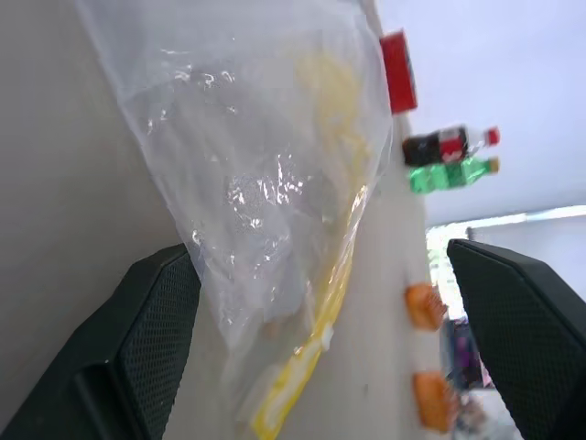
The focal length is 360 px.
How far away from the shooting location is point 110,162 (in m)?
0.08

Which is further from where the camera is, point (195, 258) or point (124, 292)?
point (195, 258)

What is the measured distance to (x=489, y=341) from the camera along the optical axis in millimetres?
80

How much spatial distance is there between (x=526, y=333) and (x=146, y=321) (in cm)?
7.0

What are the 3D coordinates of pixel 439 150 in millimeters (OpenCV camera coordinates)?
(237, -118, 582)

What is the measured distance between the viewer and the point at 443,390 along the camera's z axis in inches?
13.96

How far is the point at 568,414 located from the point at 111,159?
4.08 inches

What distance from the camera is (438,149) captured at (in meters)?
0.58

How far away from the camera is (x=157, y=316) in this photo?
0.07 m

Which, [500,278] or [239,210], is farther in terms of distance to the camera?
[239,210]

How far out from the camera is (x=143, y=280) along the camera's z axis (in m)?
0.07

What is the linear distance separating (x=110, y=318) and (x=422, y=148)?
0.60m

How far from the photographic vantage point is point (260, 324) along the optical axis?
4.37 inches

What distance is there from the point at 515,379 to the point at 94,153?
0.333 ft

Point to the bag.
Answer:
[266,173]

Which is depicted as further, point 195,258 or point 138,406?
point 195,258

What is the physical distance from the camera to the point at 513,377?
71mm

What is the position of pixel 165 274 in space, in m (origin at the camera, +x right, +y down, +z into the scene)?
(-0.027, 0.011, 0.075)
